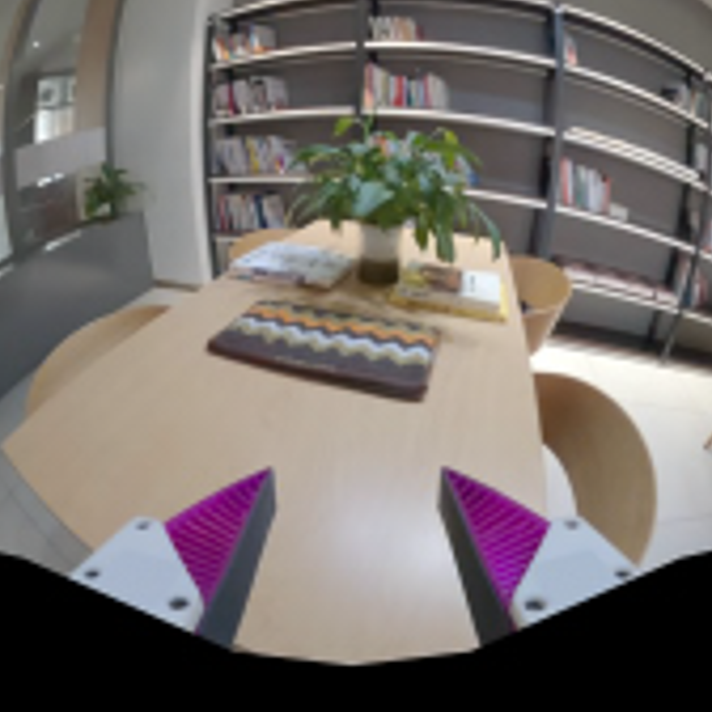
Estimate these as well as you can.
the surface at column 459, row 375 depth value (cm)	53
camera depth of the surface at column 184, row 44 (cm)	156
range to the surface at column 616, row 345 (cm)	198
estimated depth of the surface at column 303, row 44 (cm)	173
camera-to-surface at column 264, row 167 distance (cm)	212
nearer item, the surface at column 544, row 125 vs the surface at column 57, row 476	surface at column 57, row 476
